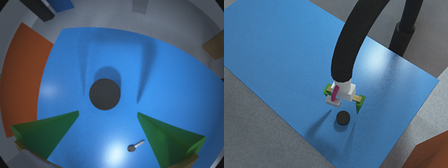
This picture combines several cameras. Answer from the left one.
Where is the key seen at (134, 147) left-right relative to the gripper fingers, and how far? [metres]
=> 0.054 m to the right
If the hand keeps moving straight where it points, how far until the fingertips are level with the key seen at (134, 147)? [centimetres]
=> about 0.5 cm
